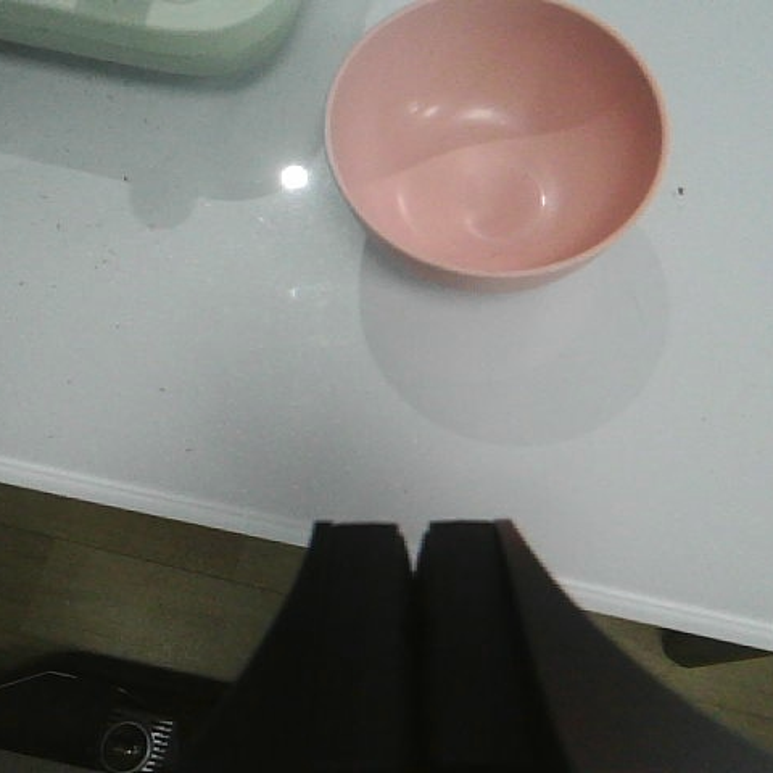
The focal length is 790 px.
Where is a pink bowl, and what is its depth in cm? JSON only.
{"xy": [495, 128], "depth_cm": 36.6}
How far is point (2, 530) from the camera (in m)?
1.085
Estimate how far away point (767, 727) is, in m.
0.992
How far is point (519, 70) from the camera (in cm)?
35.1
